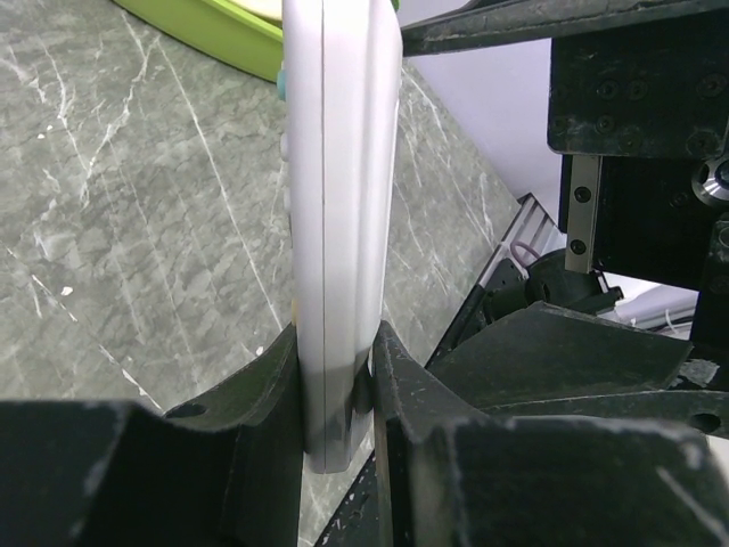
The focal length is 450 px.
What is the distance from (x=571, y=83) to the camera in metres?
0.14

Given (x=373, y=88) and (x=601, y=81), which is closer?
(x=373, y=88)

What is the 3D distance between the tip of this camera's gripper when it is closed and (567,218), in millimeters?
92

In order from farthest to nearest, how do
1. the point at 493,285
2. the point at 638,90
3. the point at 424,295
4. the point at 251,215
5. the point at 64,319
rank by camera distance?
the point at 493,285
the point at 424,295
the point at 251,215
the point at 64,319
the point at 638,90

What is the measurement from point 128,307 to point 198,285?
2.16 inches

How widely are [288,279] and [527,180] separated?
1.671 ft

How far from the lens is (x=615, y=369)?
0.12 meters

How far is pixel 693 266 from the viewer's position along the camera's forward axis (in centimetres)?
14.7

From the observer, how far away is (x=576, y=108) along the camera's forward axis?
0.459 feet

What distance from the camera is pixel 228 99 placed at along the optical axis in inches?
17.44

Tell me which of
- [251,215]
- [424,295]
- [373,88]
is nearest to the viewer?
[373,88]

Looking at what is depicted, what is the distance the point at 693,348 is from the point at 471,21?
0.12 meters

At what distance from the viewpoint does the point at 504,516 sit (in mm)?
30

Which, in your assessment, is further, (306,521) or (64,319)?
(306,521)

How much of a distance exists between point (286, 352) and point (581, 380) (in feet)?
0.27

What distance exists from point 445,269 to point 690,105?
1.414 feet

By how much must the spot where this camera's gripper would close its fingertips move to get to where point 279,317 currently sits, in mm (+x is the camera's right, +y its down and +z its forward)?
(-67, 18, 239)

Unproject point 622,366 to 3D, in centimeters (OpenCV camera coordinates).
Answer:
(7.4, 2.6, 12.6)

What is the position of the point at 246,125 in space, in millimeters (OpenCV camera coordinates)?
(-116, -150, 445)

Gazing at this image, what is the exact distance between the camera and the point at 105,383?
0.29 m

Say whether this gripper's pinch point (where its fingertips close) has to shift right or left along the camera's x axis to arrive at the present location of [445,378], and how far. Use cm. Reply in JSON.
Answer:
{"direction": "right", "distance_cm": 3.0}

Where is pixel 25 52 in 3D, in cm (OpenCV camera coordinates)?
(-26.0, -17.2, 34.0)

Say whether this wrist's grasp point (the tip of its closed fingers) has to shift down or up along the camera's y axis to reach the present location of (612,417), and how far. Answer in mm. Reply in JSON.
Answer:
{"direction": "down", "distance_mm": 20}

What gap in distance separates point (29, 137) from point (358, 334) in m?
0.34

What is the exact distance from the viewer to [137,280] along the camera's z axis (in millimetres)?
328

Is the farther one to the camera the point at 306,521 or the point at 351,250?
the point at 306,521

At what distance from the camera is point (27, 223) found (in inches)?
11.75
